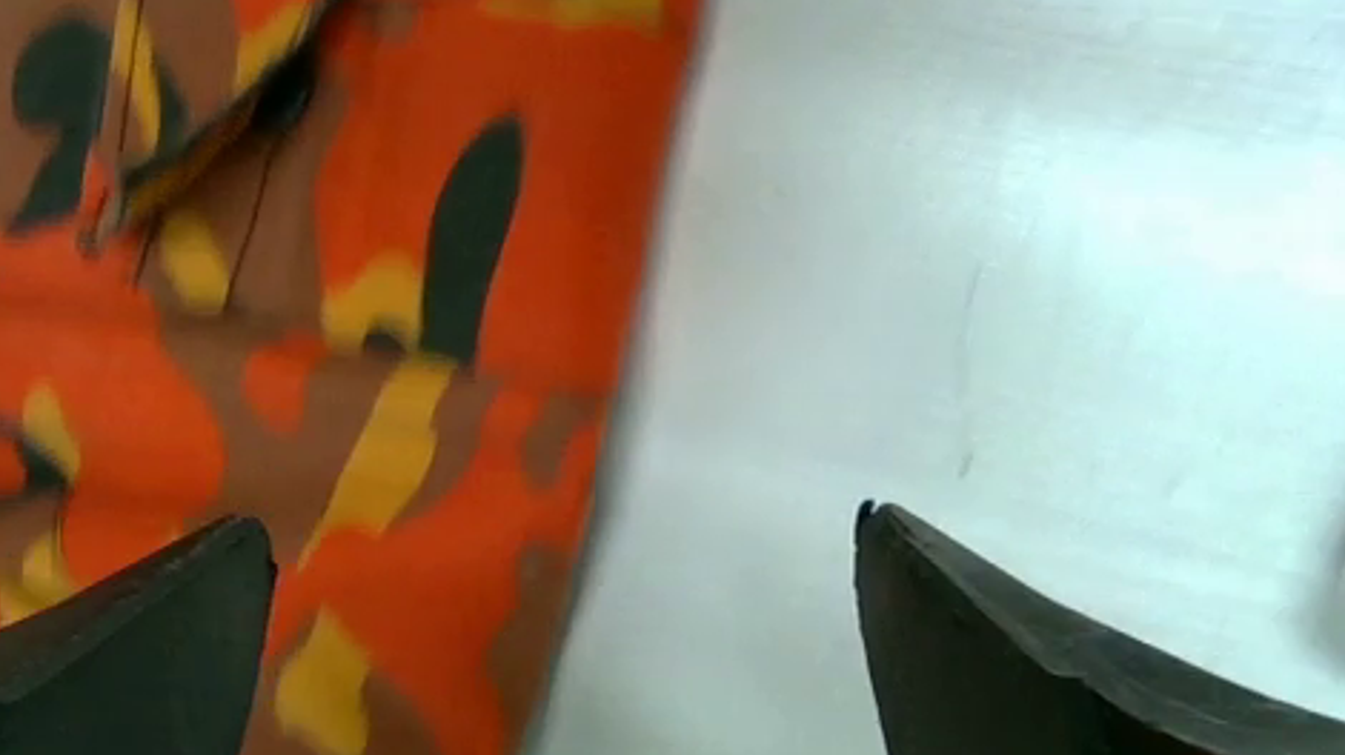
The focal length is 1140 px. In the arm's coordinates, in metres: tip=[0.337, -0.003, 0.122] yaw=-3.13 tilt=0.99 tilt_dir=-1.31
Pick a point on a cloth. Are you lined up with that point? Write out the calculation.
Cloth: at (247, 187)
Spot straight below the gripper: (744, 508)
Gap right in the picture ≈ -0.097 m
Gap up in the picture ≈ 0.070 m
Picture right, in the arm's axes = (cos(yaw), sin(yaw)) = (cos(-3.13), sin(-3.13)) = (-1.000, -0.012)
Picture up, in the arm's axes = (-sin(yaw), cos(yaw)) = (0.012, -1.000)
Move = gap right × picture right + gap up × picture up = -0.097 × (-1.000, -0.012) + 0.070 × (0.012, -1.000) = (0.098, -0.069) m
New position = tip + move = (0.337, -0.003) + (0.098, -0.069) = (0.435, -0.072) m
Distance to move = √(0.098² + (-0.069)²) = 0.120 m
Lined up (within 0.02 m)? 0.120 ≥ 0.02, so no
